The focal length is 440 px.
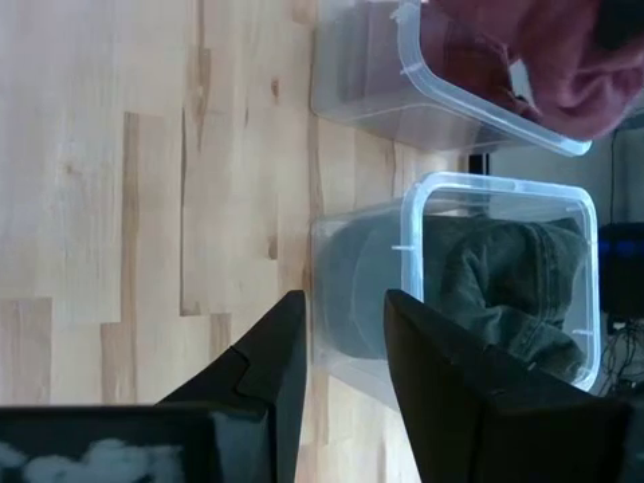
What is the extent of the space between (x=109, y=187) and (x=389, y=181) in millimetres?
280

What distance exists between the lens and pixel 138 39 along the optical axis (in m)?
0.326

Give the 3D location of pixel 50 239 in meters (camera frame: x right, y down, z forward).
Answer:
(-0.185, -0.001, 0.291)

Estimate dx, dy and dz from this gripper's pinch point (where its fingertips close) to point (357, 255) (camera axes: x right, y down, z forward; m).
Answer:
(0.024, -0.006, 0.287)

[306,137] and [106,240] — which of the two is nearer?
[106,240]

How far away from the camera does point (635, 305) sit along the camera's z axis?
7.595ft

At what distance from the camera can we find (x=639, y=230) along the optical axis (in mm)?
2330

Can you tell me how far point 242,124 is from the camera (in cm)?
37.5

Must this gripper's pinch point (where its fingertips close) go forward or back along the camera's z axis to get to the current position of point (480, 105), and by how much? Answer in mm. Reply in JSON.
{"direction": "forward", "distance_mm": 212}

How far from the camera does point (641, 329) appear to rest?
2.851 meters

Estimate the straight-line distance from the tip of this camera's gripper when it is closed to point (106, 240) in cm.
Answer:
26.1

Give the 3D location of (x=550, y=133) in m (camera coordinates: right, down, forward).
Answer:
(0.194, -0.092, 0.375)

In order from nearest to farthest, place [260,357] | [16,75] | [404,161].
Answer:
1. [260,357]
2. [16,75]
3. [404,161]

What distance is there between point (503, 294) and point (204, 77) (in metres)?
0.307

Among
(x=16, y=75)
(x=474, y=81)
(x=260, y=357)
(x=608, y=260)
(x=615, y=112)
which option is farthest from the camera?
(x=608, y=260)

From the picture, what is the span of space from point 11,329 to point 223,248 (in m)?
0.156

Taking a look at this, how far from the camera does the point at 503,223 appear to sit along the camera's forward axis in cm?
36.7

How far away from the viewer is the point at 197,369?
350mm

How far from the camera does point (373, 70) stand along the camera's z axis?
0.387 metres

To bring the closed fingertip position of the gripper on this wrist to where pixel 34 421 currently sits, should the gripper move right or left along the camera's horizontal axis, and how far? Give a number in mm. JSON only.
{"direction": "left", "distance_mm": 31}

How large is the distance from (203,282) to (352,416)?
0.208 m

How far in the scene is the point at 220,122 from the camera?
36.3 centimetres

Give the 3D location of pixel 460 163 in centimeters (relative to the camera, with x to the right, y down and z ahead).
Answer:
(17.1, -9.7, 54.3)

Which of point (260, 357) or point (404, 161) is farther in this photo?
point (404, 161)

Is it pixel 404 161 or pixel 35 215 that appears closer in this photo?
pixel 35 215

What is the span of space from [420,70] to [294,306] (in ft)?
0.793

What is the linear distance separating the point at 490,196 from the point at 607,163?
2979mm
